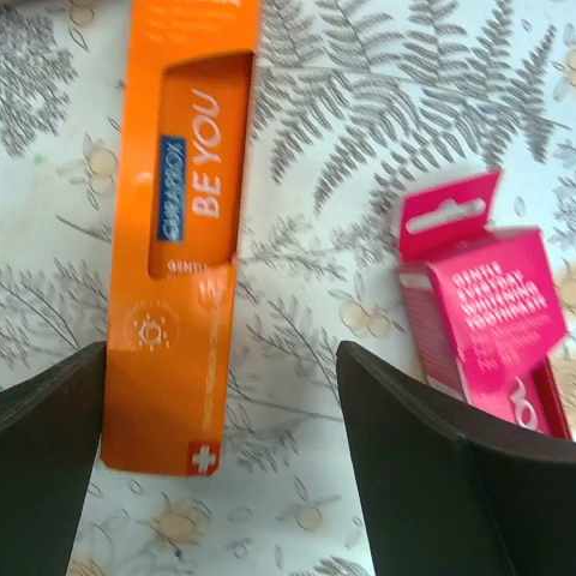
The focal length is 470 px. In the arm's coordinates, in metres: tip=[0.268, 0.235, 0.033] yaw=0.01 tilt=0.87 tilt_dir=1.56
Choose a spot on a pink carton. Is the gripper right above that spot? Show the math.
Pink carton: pixel (486, 318)
Where the gripper would land: (222, 353)
Gap right in the image: about 0.077 m
Gap up in the image: about 0.011 m
Image right, in the arm's axes = (cos(yaw), sin(yaw)) = (cos(0.01), sin(0.01)) = (1.000, 0.010)
Image up, in the arm's axes = (-sin(yaw), cos(yaw)) = (-0.010, 1.000)
Move = gap right * image right + gap up * image up = 0.077 * (1.000, 0.010) + 0.011 * (-0.010, 1.000) = (0.077, 0.012) m
New position = tip + move = (0.268, 0.235) + (0.077, 0.012) = (0.345, 0.247) m
Length of the move = sqrt(0.077^2 + 0.012^2) = 0.078 m
Lined up (within 0.02 m)? 0.078 >= 0.02, so no
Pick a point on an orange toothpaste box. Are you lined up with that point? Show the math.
Orange toothpaste box: pixel (193, 47)
Where the gripper would land: (222, 353)
Gap right in the image: about -0.009 m
Gap up in the image: about 0.089 m
Image right, in the arm's axes = (cos(yaw), sin(yaw)) = (cos(0.01), sin(0.01)) = (1.000, 0.010)
Image up, in the arm's axes = (-sin(yaw), cos(yaw)) = (-0.010, 1.000)
Move = gap right * image right + gap up * image up = -0.009 * (1.000, 0.010) + 0.089 * (-0.010, 1.000) = (-0.010, 0.089) m
New position = tip + move = (0.268, 0.235) + (-0.010, 0.089) = (0.258, 0.324) m
Length of the move = sqrt((-0.010)^2 + 0.089^2) = 0.090 m
Lined up (within 0.02 m)? 0.090 >= 0.02, so no
